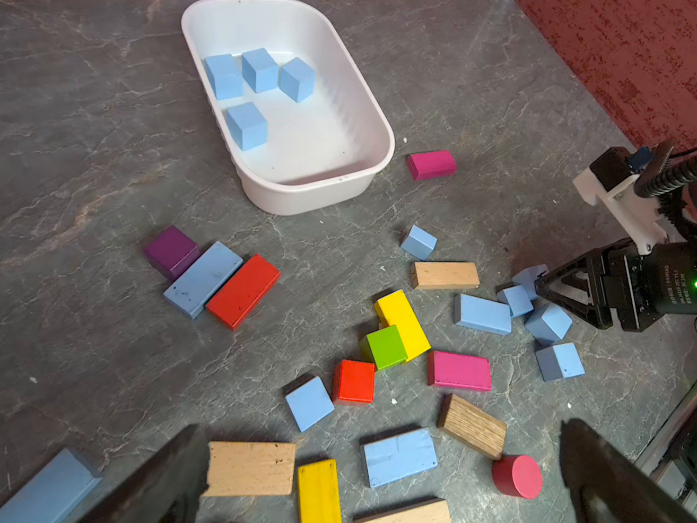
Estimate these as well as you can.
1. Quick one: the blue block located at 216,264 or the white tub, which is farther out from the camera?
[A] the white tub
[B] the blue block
A
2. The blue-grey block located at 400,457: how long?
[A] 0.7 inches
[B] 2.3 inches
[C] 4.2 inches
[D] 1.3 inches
B
